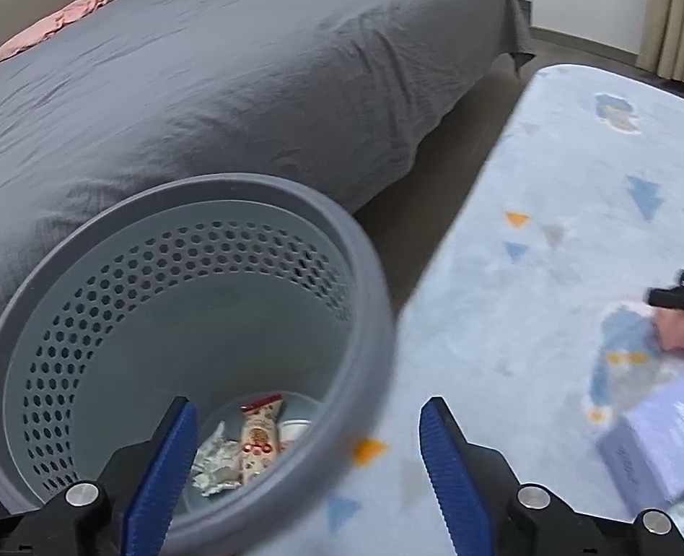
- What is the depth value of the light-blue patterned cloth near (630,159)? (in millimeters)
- 308 millimeters from the camera.
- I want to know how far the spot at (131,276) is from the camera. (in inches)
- About 13.4 inches.
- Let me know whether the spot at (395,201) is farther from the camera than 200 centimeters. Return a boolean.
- false
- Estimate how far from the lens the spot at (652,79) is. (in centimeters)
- Approximately 137.7 centimeters.
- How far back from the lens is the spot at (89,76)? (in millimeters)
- Roughly 567 millimeters.
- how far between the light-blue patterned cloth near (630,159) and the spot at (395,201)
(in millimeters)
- Approximately 725 millimeters.
